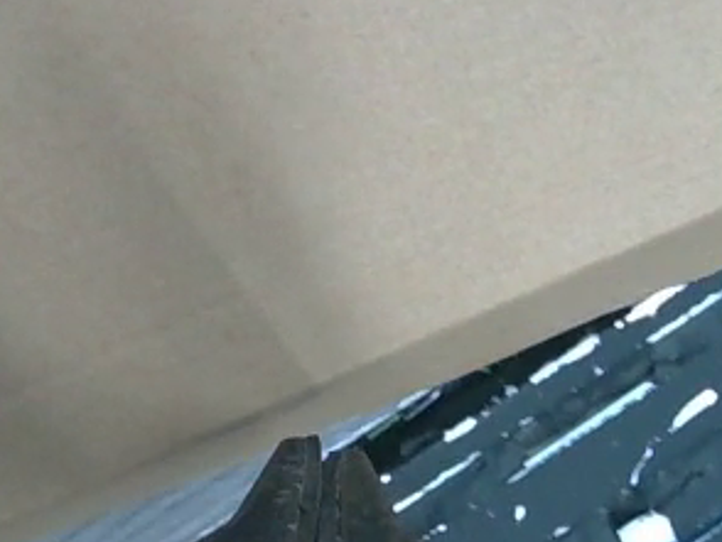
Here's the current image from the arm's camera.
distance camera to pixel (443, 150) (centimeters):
14.8
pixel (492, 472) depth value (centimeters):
22.2
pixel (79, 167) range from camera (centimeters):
14.0
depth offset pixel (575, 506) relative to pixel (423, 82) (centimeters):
8.2
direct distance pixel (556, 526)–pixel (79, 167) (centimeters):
14.5
